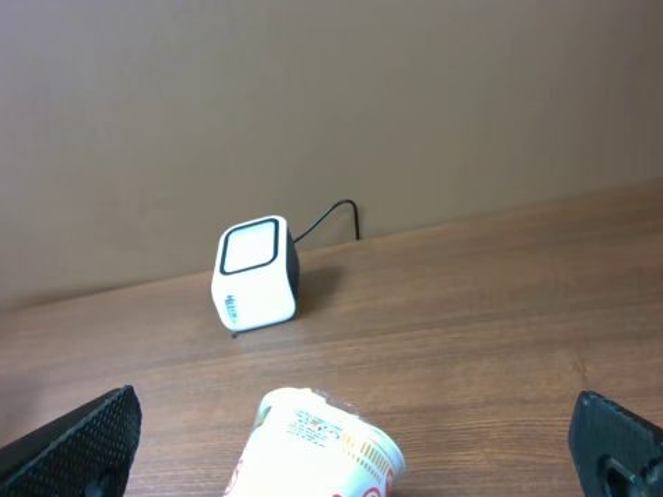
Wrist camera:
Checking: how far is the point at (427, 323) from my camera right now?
42.6cm

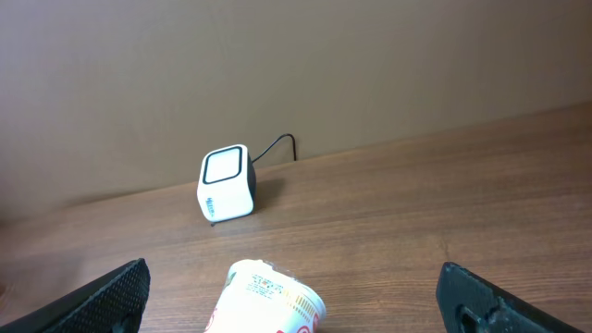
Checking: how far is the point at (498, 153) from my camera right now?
46.1cm

